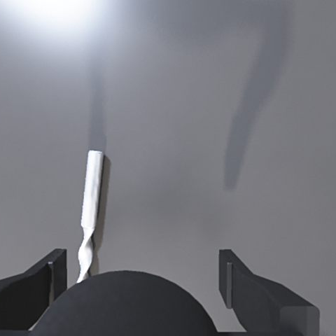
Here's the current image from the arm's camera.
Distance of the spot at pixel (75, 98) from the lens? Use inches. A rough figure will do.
6

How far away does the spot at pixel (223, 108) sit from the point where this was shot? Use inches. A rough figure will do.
6

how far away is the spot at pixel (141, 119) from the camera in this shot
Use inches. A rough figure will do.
6

